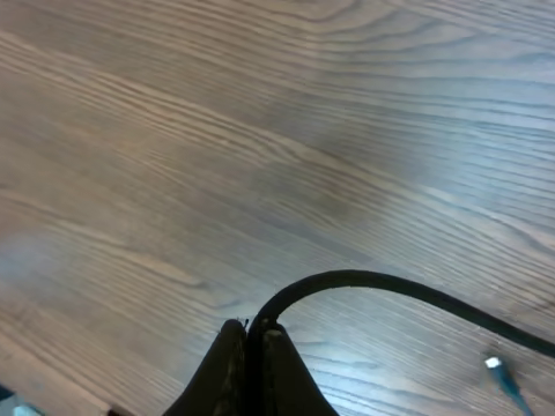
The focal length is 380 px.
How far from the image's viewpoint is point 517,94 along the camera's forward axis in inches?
11.24

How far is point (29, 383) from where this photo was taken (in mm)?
461

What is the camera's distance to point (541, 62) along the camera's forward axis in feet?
0.915

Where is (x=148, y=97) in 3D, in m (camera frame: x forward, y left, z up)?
(0.357, 0.125, 0.107)

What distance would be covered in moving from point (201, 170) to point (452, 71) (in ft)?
0.743

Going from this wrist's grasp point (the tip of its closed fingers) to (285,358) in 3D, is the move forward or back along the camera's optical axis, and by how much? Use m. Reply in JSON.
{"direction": "back", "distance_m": 0.022}

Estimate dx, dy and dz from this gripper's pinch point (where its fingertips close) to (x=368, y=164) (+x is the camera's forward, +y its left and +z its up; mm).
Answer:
(224, -81, 70)

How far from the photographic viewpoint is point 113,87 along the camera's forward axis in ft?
1.195

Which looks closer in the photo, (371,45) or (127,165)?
(371,45)

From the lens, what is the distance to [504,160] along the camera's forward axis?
11.59 inches

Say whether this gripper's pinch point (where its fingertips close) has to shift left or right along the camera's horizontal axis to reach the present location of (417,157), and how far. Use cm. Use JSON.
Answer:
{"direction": "right", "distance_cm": 11.9}

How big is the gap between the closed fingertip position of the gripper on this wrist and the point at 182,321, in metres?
0.320

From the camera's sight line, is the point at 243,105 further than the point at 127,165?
No

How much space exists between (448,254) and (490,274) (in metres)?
0.036

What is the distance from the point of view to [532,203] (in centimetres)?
29.5

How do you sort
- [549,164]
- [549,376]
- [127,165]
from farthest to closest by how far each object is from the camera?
[127,165] > [549,376] > [549,164]

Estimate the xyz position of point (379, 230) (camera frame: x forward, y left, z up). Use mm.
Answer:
(325, -87, -19)

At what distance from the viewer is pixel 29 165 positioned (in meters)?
0.405

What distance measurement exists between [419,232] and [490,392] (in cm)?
15.0

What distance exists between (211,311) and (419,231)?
0.213 metres

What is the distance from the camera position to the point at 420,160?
30.9 cm

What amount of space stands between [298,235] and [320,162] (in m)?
0.068

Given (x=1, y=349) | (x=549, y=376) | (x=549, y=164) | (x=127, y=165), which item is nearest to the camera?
(x=549, y=164)

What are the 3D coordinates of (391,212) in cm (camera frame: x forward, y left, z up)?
(32.1, -9.5, -0.3)

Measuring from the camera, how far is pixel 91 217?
0.396 m

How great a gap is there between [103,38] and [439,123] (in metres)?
0.320

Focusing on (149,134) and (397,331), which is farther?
(149,134)
